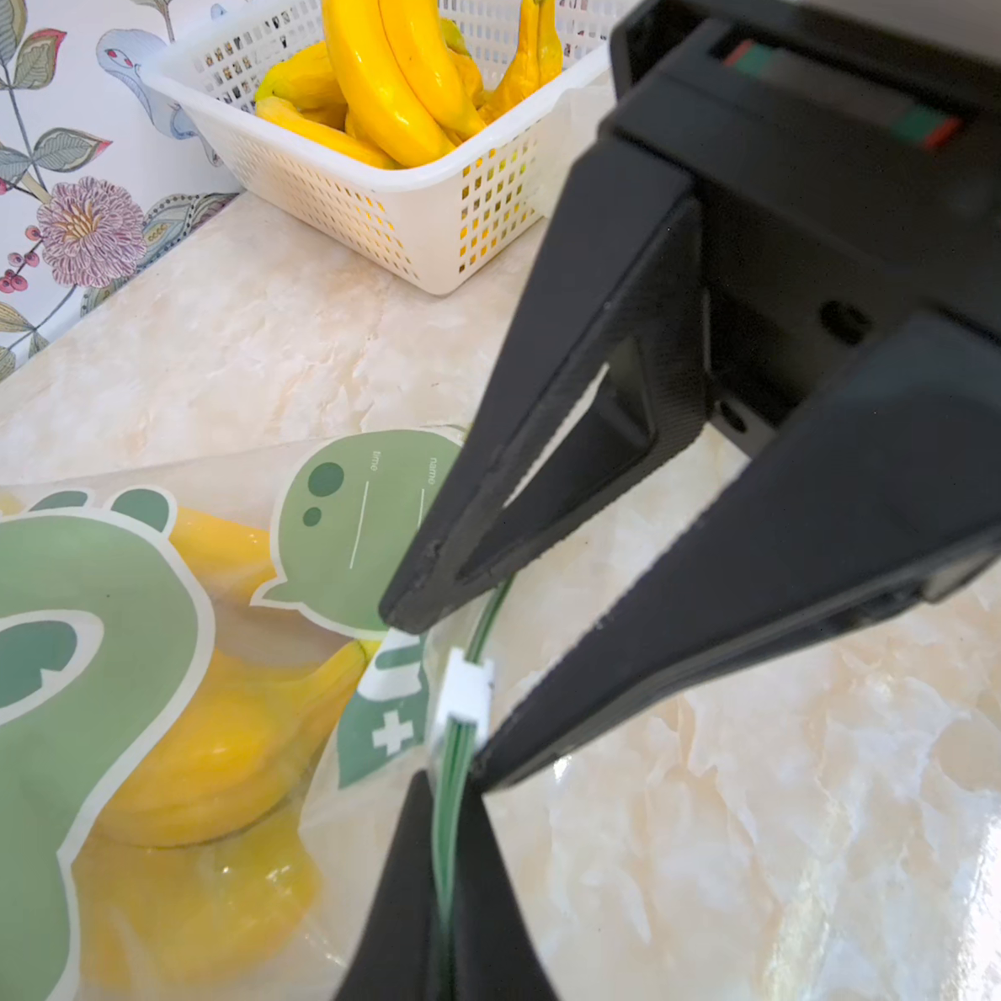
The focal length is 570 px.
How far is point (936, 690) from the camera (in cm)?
22.0
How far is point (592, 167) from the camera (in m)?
0.09
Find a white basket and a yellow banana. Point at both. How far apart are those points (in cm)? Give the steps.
White basket: at (428, 220), depth ≈ 32.4 cm
Yellow banana: at (389, 111), depth ≈ 34.3 cm
Difference in the image plane ≈ 7.4 cm
Depth difference = 34.3 − 32.4 = 1.9 cm
Distance = √(difference in the image plane² + depth difference²) = √(7.4² + 1.9²) = 7.6 cm
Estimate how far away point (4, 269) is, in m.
0.44
